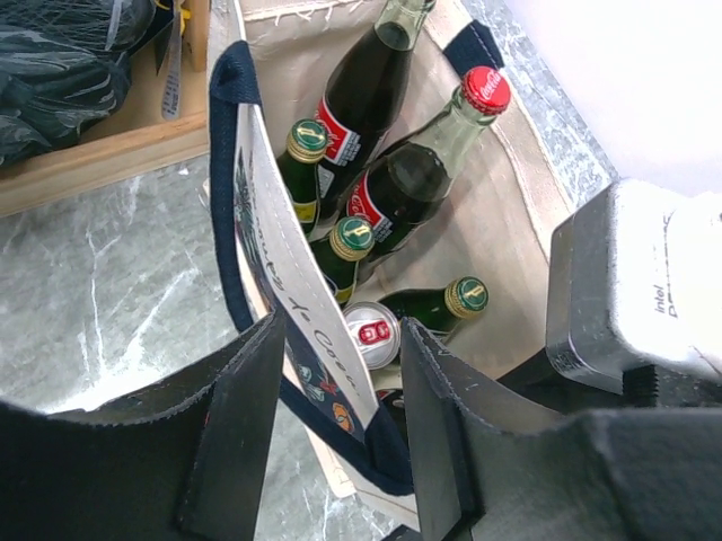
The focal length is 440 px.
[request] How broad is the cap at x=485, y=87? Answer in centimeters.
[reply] 2.8 centimeters.
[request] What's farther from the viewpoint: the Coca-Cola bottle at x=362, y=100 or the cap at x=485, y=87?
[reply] The Coca-Cola bottle.
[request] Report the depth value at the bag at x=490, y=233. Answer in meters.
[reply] 0.325 meters.
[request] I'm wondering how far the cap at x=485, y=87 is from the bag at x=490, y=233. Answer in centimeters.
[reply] 12.2 centimeters.
